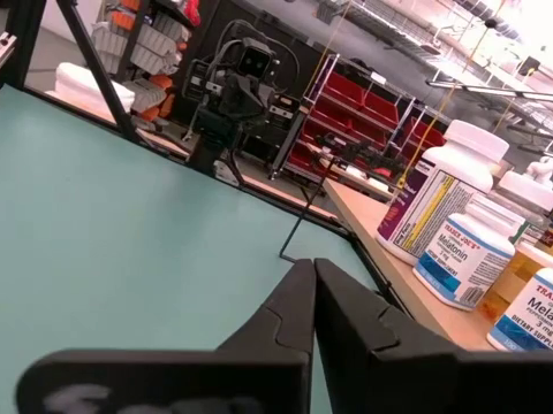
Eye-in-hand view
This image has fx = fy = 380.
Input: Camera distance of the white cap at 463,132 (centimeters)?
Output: It's roughly 31.3cm from the lens.
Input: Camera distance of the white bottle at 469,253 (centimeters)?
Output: It's roughly 27.1cm from the lens.
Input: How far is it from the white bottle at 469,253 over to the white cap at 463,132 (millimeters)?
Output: roughly 107mm
